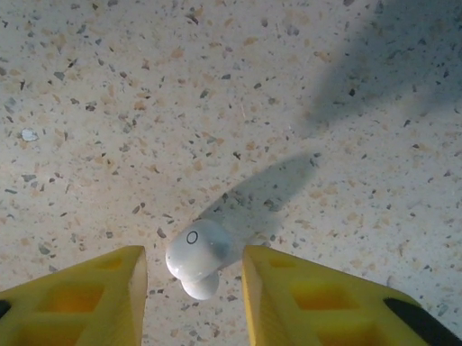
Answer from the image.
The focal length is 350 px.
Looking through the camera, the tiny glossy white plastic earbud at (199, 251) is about 10.2 centimetres away.
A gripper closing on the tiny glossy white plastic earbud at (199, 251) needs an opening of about 2.0 centimetres.
